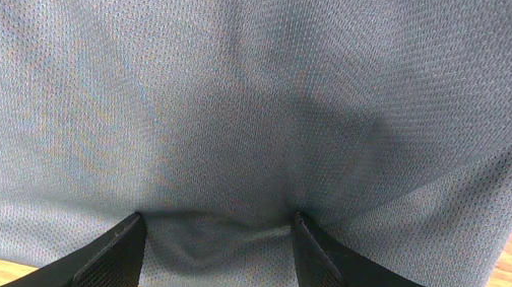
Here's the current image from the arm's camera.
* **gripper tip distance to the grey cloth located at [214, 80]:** 0.056 m.
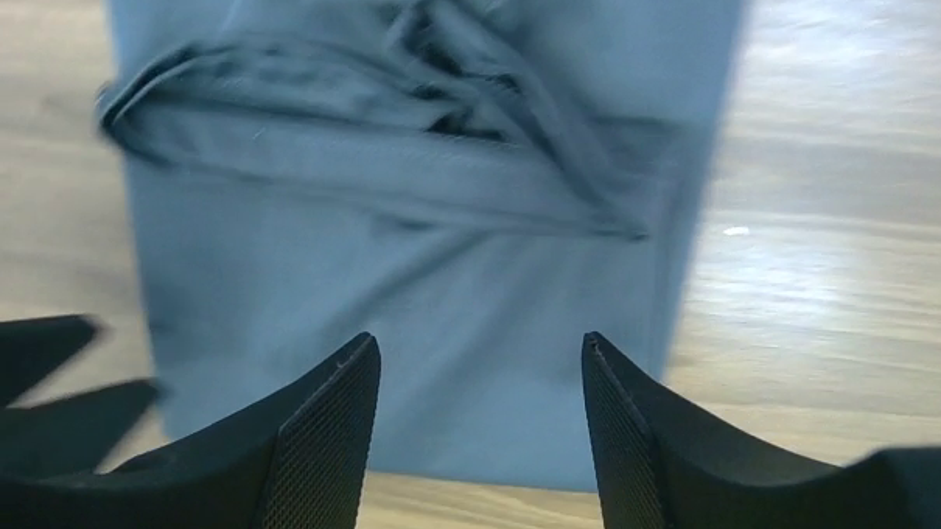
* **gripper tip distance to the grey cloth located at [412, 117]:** 0.100 m.
